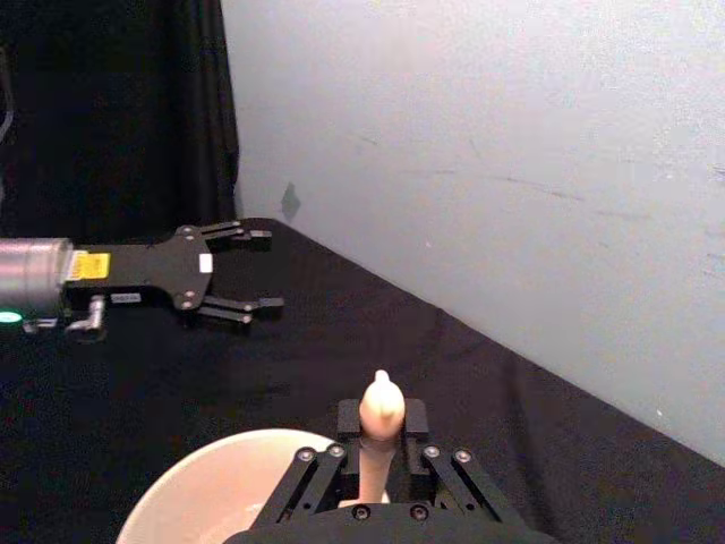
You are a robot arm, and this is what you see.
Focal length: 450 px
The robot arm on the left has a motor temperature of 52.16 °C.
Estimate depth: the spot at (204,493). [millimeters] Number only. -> 252
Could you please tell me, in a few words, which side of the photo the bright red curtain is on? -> The left, but it's black.
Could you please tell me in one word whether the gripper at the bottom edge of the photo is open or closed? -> Closed
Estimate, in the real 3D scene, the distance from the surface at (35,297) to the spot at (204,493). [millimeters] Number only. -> 170
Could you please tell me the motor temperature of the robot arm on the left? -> Its motor temperature is 52.16 °C.
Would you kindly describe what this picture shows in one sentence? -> A black gripper holds a pale, rounded object with a narrow tip by a light-coloured bowl on a black-covered surface, with another robot arm on the left and a grey wall on the right.
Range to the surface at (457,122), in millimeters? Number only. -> 478
